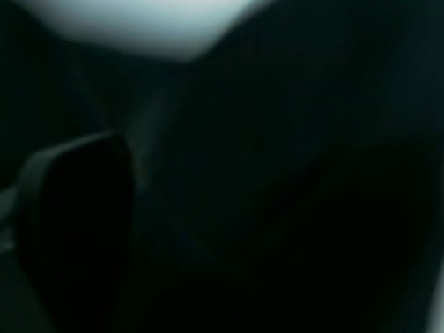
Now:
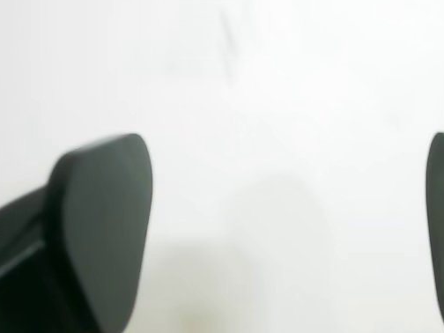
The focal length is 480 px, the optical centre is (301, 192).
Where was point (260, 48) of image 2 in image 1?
out of view
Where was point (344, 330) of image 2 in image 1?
out of view
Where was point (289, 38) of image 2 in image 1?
out of view
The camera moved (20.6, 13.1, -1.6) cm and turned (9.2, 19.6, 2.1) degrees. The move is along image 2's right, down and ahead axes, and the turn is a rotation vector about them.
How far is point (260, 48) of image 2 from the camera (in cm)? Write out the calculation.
Same point in image 1: out of view, so can't triangulate
Depth ≈ 19.8 cm
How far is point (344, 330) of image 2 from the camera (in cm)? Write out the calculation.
Same point in image 1: out of view, so can't triangulate
Depth ≈ 17.7 cm
